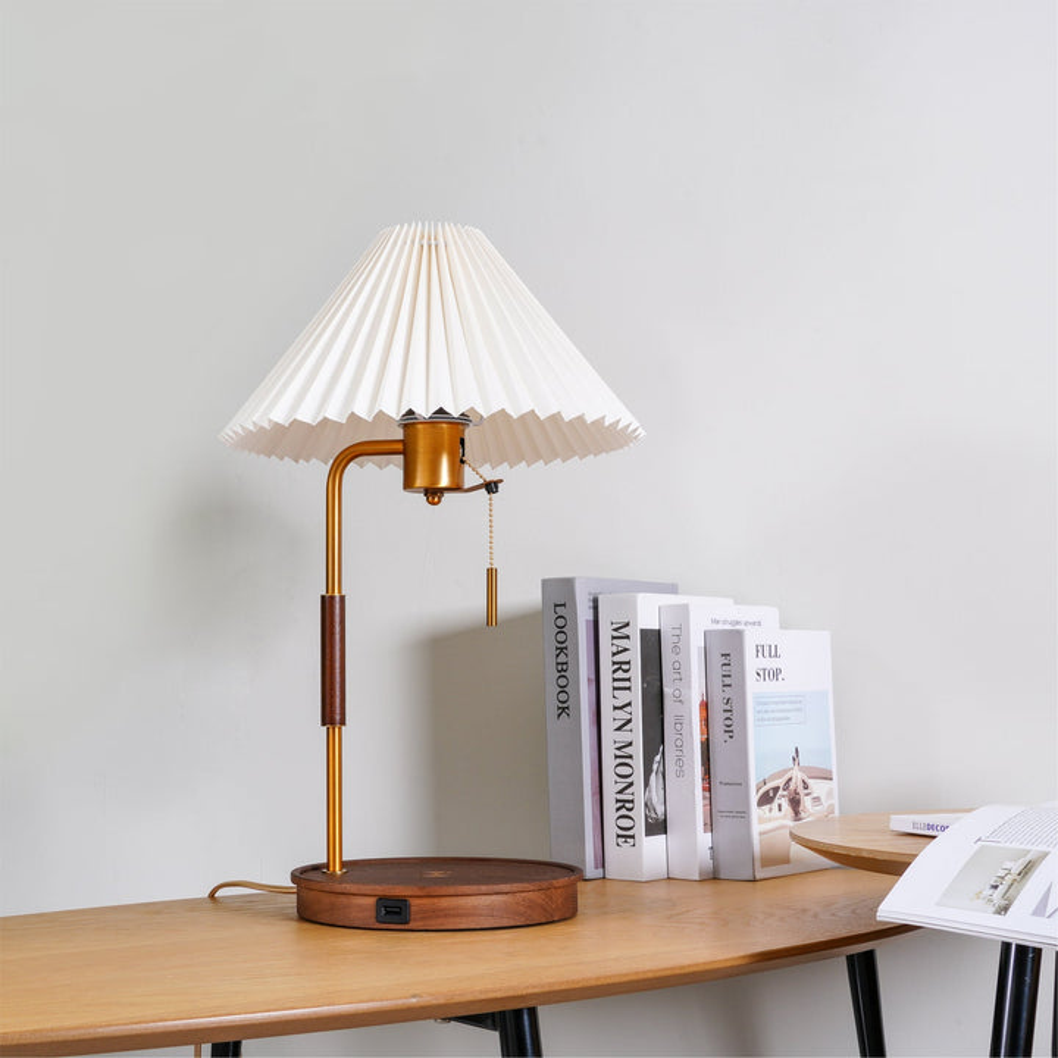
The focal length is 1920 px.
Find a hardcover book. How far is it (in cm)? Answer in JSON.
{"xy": [576, 713], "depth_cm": 154.4}
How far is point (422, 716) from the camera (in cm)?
169.4
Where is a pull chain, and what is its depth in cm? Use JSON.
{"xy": [491, 566], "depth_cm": 142.8}
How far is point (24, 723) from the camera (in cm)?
163.9
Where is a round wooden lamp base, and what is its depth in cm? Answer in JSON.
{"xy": [438, 892], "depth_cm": 127.0}
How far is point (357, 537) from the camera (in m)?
1.71
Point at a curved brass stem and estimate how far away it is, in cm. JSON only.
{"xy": [341, 647], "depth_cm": 136.4}
